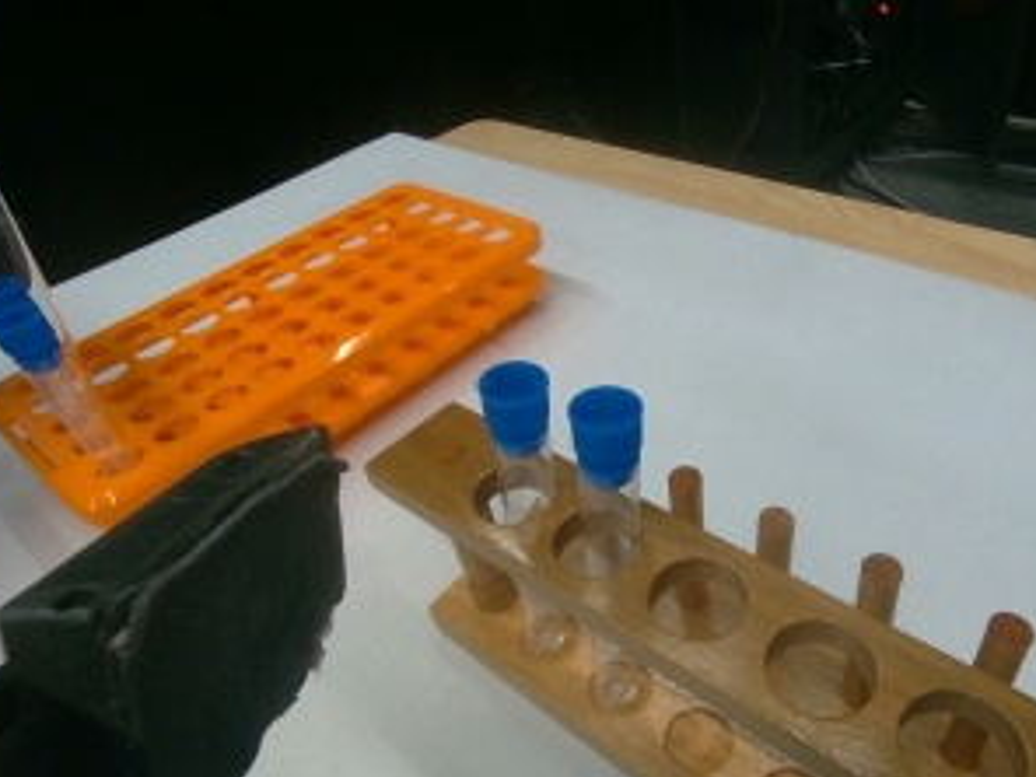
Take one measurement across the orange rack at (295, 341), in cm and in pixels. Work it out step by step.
Real size ≈ 23.9 cm
Edge pixels: (40, 471), (534, 229)
Apparent size = √((534 − 40)² + (471 − 229)²) = 550 px
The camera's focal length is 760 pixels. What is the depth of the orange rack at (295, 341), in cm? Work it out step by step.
Depth = focal length × real size / apparent size = 760 × 23.9 / 550 = 33.0 cm
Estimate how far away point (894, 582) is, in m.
0.19
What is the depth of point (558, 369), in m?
0.39
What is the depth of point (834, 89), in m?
1.76
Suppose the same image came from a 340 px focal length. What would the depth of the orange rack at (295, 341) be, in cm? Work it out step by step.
Depth = focal length × real size / apparent size = 340 × 23.9 / 550 = 14.8 cm
